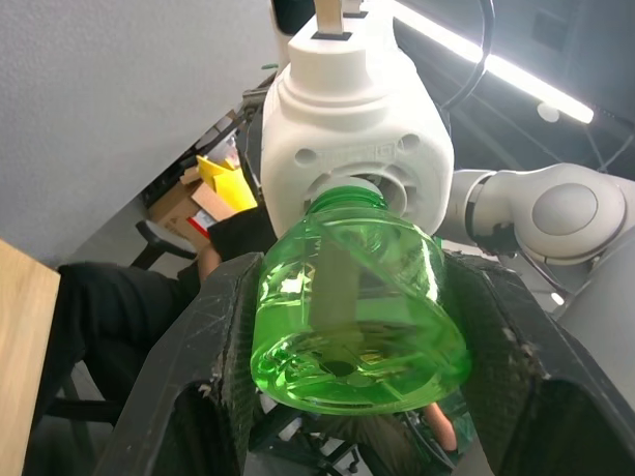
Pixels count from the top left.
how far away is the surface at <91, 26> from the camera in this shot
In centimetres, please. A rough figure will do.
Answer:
54 centimetres
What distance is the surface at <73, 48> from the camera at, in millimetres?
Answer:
543 millimetres
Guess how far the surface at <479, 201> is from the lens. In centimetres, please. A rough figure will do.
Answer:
31 centimetres
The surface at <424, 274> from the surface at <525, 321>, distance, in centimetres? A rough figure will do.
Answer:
2 centimetres
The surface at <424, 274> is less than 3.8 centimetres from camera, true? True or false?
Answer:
false
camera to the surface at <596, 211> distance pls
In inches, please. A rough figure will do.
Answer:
10 inches
